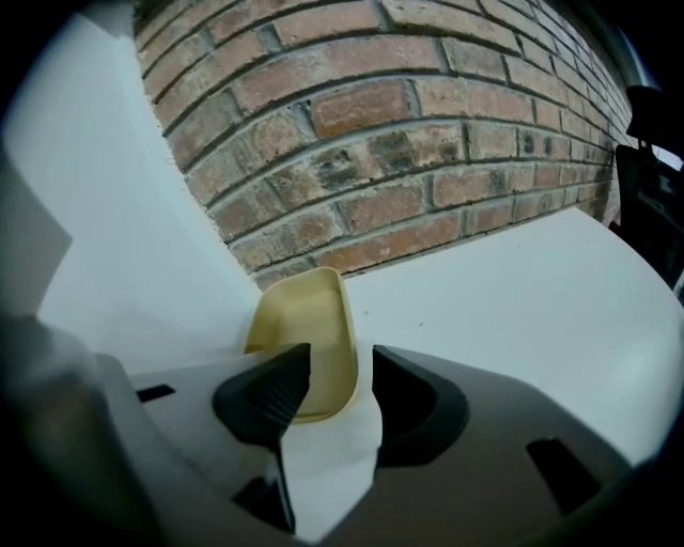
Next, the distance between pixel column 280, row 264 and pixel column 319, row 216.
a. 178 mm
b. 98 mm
b
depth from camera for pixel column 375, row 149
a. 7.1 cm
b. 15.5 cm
b
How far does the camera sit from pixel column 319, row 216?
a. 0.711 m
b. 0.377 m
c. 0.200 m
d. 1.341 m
c
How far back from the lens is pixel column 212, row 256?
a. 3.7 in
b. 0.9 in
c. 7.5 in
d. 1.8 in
c
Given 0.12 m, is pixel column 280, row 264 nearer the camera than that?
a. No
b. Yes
a
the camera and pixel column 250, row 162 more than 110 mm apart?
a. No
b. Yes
b
